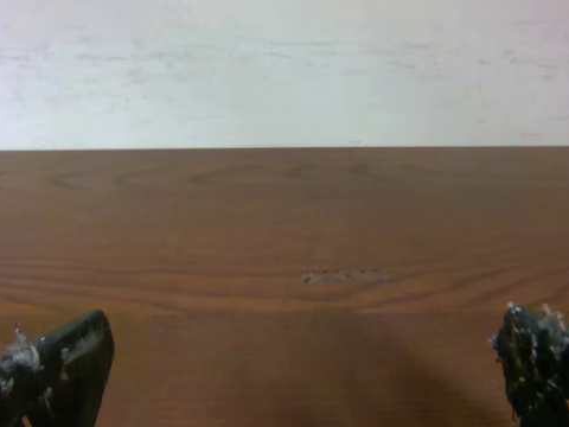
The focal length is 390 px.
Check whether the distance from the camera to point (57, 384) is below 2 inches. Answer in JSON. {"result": false}
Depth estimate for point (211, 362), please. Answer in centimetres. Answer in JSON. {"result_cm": 28.4}
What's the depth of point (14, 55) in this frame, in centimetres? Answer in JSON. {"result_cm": 55.5}
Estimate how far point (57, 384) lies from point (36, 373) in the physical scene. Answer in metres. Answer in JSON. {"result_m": 0.007}
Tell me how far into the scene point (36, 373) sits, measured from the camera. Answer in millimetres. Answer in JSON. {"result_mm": 71}
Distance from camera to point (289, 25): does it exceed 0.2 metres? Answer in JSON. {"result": true}
